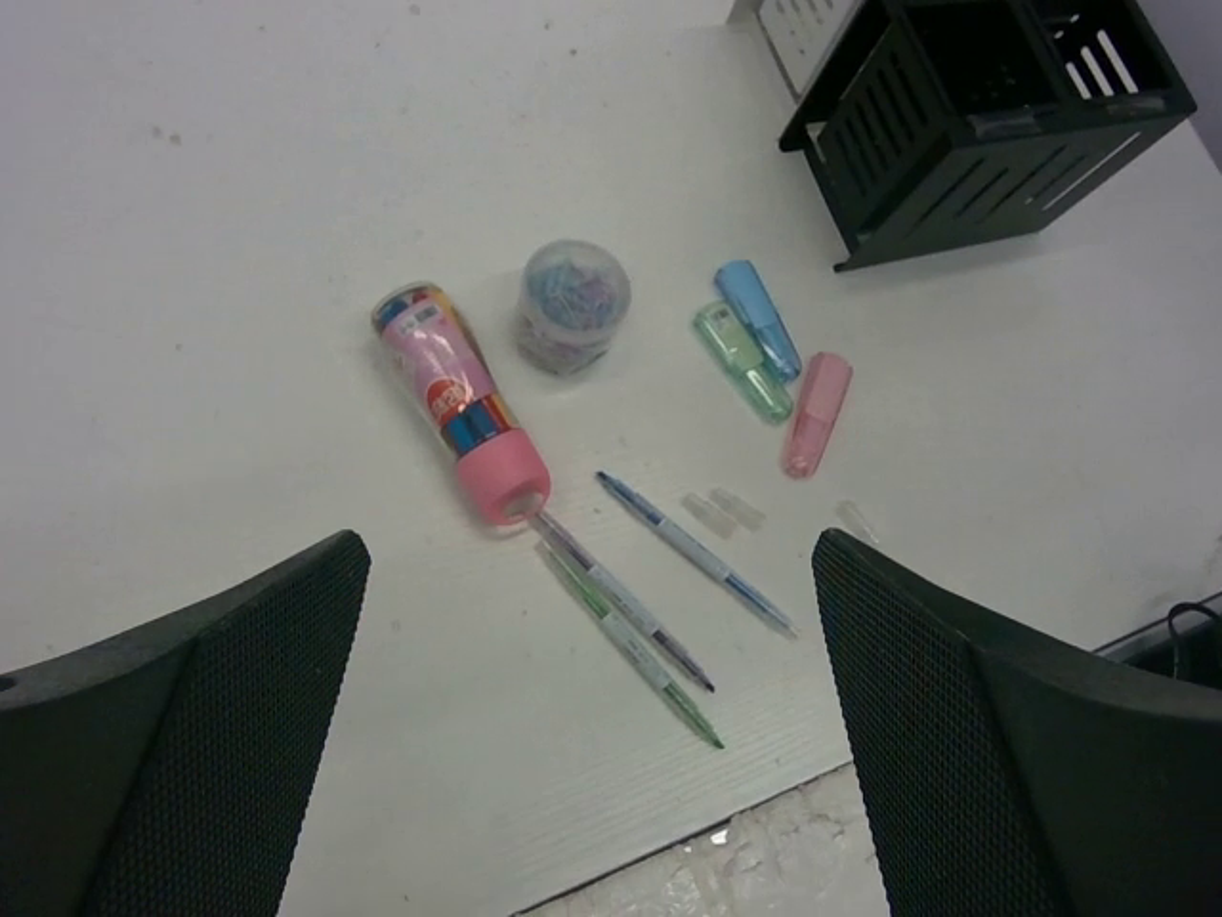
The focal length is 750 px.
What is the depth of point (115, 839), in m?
0.076
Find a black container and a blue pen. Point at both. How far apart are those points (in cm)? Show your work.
Black container: at (1033, 115), depth ~ 40.8 cm
Blue pen: at (715, 568), depth ~ 41.7 cm
Gap in the image plane ~ 30.7 cm
Depth gap = 41.7 - 40.8 = 0.9 cm
Straight-line distance = sqrt(gap in the image plane**2 + depth gap**2) = sqrt(30.7**2 + 0.9**2) = 30.7 cm
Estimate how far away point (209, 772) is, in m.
0.094
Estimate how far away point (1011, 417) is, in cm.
50.4
